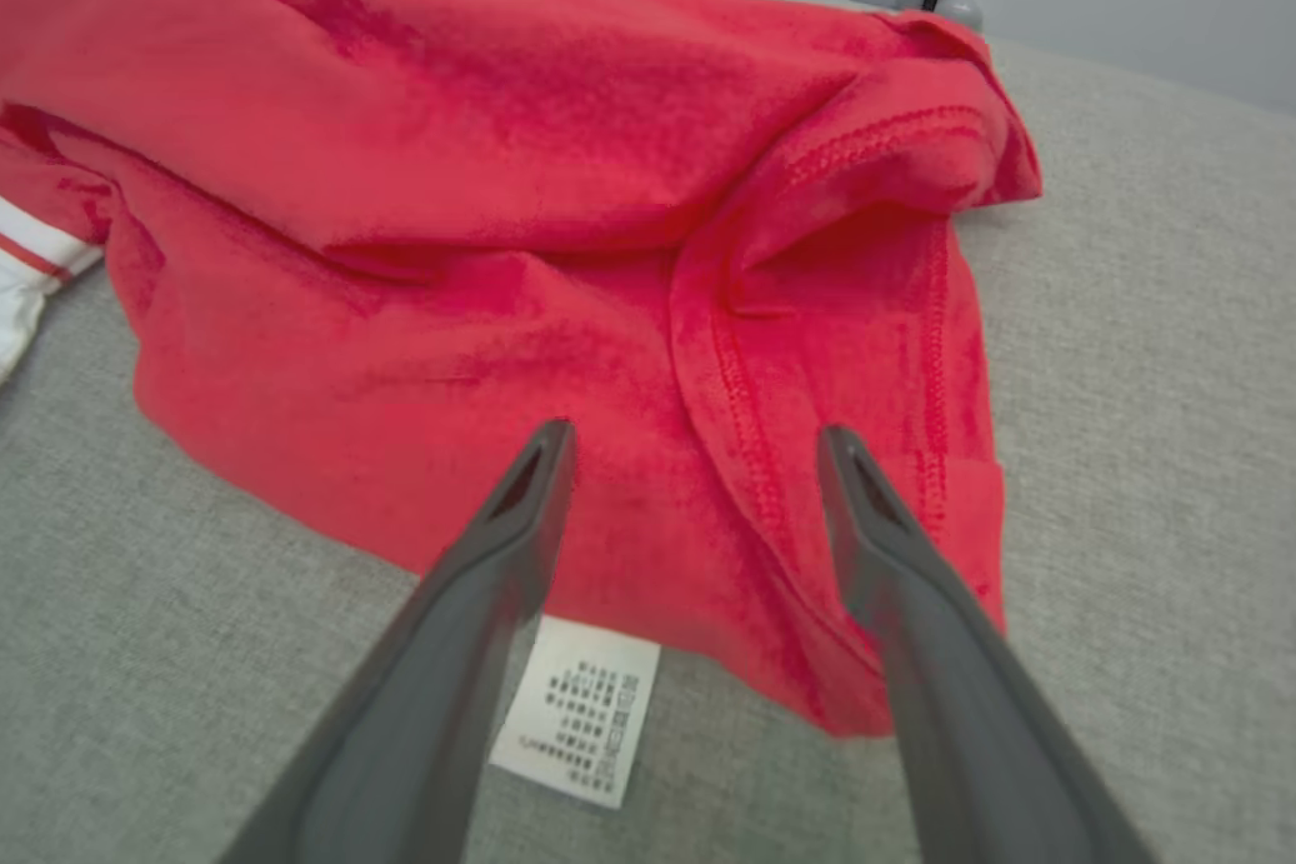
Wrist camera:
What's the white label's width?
1.0 in
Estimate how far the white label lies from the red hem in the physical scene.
2.5 in
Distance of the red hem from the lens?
5.3 in
